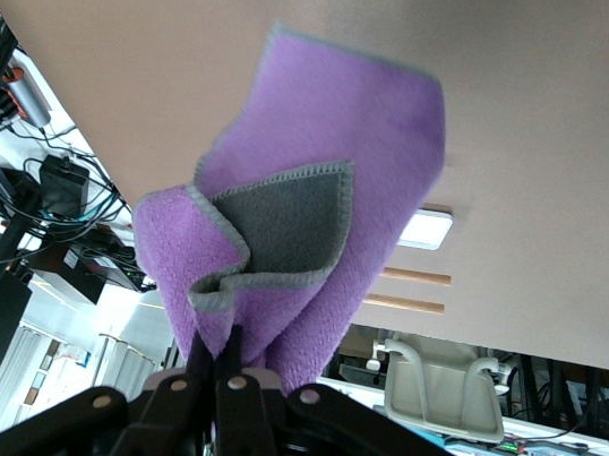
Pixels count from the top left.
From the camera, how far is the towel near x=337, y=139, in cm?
About 19.7 centimetres.
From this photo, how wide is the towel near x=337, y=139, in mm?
About 92 millimetres.
